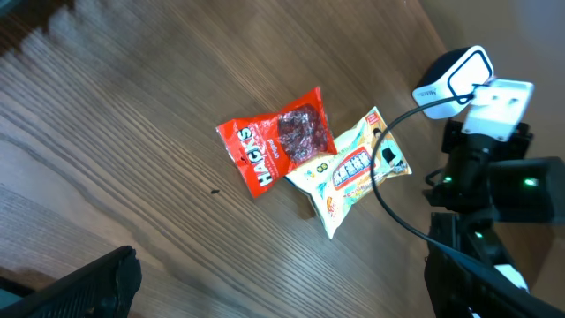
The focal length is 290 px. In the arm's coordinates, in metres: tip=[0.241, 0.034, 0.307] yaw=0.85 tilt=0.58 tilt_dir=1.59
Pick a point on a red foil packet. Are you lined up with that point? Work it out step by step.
Red foil packet: pixel (274, 140)
Where the gripper would land: (177, 166)
Gap right in the image ~ 0.128 m
Gap up in the image ~ 0.036 m
Image right, in the arm's axes = (cos(yaw), sin(yaw)) = (cos(0.85), sin(0.85)) = (0.660, 0.751)
Image up, in the arm's axes = (-sin(yaw), cos(yaw)) = (-0.751, 0.660)
Move = gap right * image right + gap up * image up = 0.128 * (0.660, 0.751) + 0.036 * (-0.751, 0.660) = (0.057, 0.120) m
Goal = tip + move = (0.241, 0.034) + (0.057, 0.120) = (0.298, 0.154) m
Distance to move = sqrt(0.057**2 + 0.120**2) = 0.133 m
Lined up (within 0.02 m)? 0.133 >= 0.02, so no
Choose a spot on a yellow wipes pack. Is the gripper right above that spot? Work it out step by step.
Yellow wipes pack: pixel (332, 177)
Where the gripper would land: (177, 166)
Gap right in the image ~ 0.233 m
Gap up in the image ~ -0.023 m
Image right, in the arm's axes = (cos(yaw), sin(yaw)) = (cos(0.85), sin(0.85)) = (0.660, 0.751)
Image up, in the arm's axes = (-sin(yaw), cos(yaw)) = (-0.751, 0.660)
Move = gap right * image right + gap up * image up = 0.233 * (0.660, 0.751) + (-0.023) * (-0.751, 0.660) = (0.171, 0.160) m
Goal = tip + move = (0.241, 0.034) + (0.171, 0.160) = (0.412, 0.194) m
Distance to move = sqrt(0.171**2 + 0.160**2) = 0.234 m
Lined up (within 0.02 m)? 0.234 >= 0.02, so no
